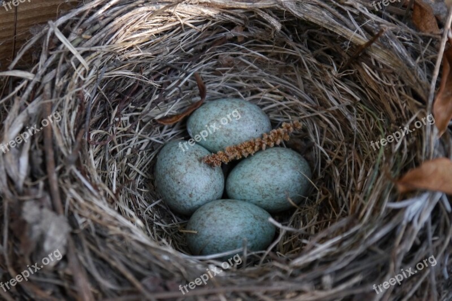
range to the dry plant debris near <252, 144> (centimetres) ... 22.9
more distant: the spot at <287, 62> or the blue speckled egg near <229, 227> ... spot at <287, 62>
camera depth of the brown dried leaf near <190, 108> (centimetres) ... 23.9
